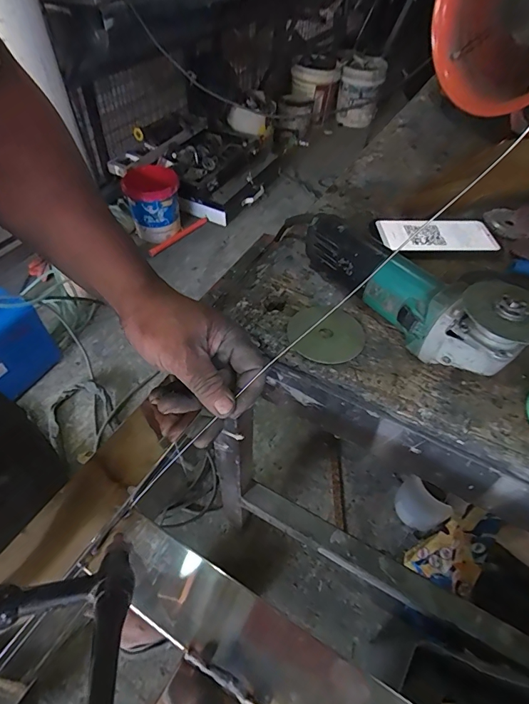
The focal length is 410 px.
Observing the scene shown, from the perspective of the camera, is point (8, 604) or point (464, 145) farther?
point (464, 145)

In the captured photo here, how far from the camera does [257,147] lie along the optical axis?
1.777 m

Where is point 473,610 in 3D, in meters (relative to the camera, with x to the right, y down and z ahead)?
(0.365, 0.450, 0.705)

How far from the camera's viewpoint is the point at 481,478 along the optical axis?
38.0 centimetres

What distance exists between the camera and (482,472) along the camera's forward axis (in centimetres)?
37.7

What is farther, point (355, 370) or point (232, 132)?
point (232, 132)

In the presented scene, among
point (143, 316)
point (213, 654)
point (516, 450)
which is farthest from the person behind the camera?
point (516, 450)

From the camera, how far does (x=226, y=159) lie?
176.7cm

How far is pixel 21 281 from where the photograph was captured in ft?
4.888

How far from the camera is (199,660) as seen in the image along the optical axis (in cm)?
25.1

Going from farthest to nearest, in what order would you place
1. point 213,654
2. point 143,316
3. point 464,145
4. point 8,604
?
point 464,145 → point 143,316 → point 213,654 → point 8,604

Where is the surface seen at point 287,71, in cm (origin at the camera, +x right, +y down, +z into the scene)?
(11.2, -136.5, 197.7)

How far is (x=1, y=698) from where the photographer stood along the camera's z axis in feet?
2.505

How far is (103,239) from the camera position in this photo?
313 millimetres

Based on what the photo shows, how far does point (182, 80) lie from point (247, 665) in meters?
2.024

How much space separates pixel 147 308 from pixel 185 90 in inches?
70.73

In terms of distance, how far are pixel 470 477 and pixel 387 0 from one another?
272.5cm

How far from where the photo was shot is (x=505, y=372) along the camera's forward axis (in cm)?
41.5

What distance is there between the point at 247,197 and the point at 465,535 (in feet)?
4.665

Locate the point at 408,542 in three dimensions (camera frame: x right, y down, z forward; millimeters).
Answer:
(350, 462, 981)

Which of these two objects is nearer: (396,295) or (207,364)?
(207,364)

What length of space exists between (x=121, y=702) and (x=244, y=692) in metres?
0.785

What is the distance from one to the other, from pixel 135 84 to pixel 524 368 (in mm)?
1860
